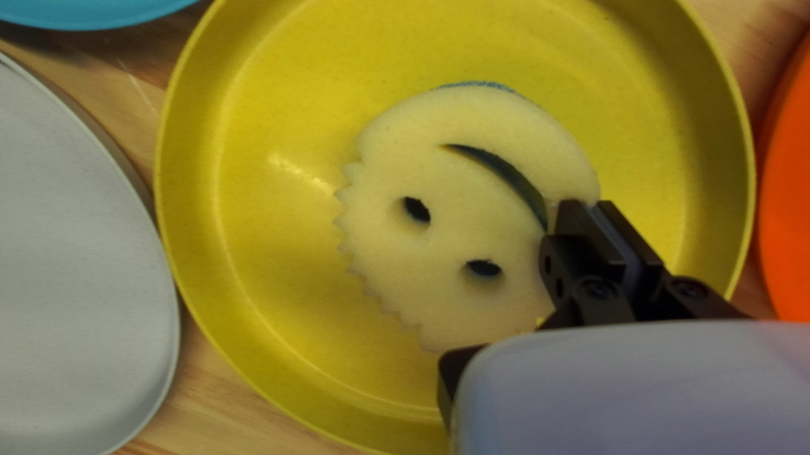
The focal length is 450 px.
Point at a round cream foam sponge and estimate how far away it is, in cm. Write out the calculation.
Pixel: (456, 202)
Opposite edges: (381, 301), (554, 119)
Apparent size = sqrt((554 - 381)^2 + (301 - 119)^2) = 251 px
True size ≈ 9.9 cm
Depth = focal length * true size / apparent size = 450 * 9.9 / 251 = 17.7 cm
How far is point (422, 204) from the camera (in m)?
0.180
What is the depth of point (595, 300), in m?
0.108
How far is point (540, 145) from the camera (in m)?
0.145
